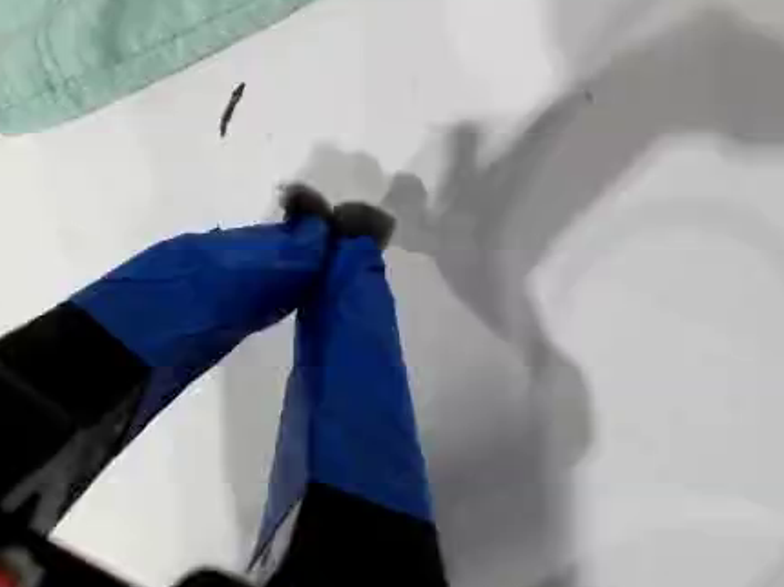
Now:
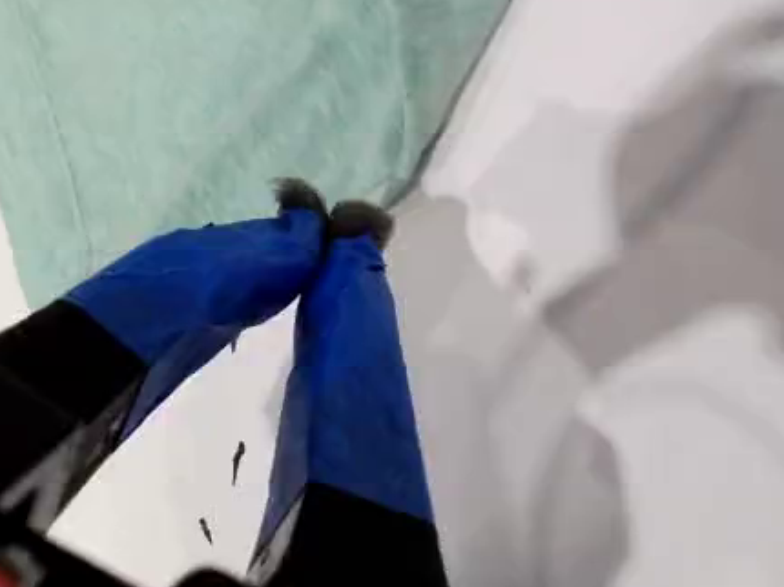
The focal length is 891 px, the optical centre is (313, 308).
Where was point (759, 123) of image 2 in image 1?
out of view
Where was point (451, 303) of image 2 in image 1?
[479, 71]
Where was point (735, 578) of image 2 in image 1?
[779, 414]
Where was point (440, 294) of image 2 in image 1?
[466, 59]
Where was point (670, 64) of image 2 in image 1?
out of view
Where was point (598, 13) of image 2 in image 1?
out of view
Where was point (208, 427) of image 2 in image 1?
[170, 200]
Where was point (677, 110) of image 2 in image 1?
out of view
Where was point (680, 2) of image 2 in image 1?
out of view
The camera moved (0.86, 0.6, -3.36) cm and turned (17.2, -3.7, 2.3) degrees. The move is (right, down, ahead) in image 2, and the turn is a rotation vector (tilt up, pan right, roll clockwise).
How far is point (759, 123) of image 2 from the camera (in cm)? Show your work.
Match in image 1: out of view, so can't triangulate
Estimated depth ≈ 15.9 cm
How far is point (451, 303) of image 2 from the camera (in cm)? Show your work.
Match in image 1: (479, 71)
Lens distortion: small
Corrected for the turn = (479, 71) rotated by (-17.2, 3.7, -2.3) degrees = (529, 335)
Parallax in x = 529 - 451 = 78 px
Pixels from centre = 529 - 313 = 216 px
Depth = (focal length · move right - pixels from centre · move ahead) / parallax = (891 · 0.86 - 216 · (-3.36)) / 78 = (766.26 - (-725.76)) / 78 = 1492.02 / 78 = 19.1 cm
